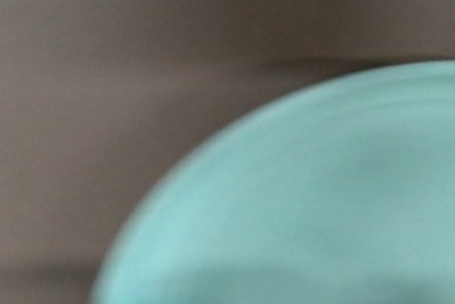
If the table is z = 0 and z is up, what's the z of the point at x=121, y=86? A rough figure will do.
Its height is 0 mm.
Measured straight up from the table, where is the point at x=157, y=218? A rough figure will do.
Its height is 23 mm.
